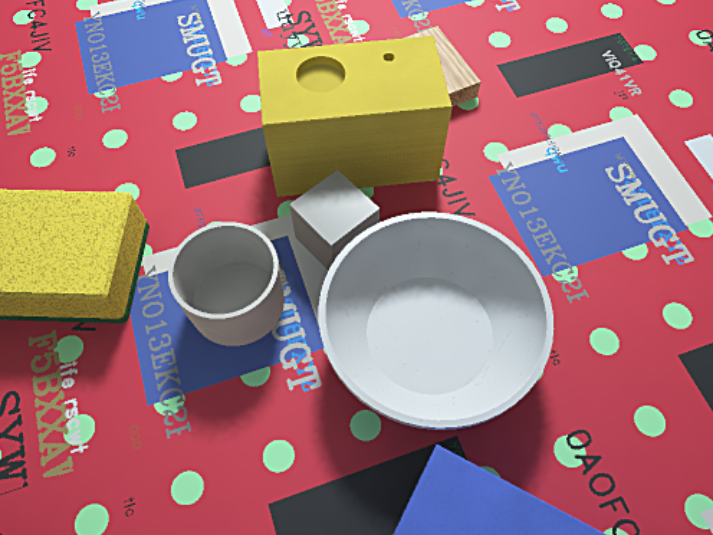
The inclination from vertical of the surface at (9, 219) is 90 degrees.
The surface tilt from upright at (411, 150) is 0 degrees.
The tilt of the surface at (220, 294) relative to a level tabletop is 0 degrees.
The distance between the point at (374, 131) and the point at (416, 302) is 10 cm.
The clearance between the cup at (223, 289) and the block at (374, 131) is 5 cm.
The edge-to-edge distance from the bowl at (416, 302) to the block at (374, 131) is 5 cm.
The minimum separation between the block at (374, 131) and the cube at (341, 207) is 1 cm.
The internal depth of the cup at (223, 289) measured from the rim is 4 cm.
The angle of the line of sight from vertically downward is 28 degrees.
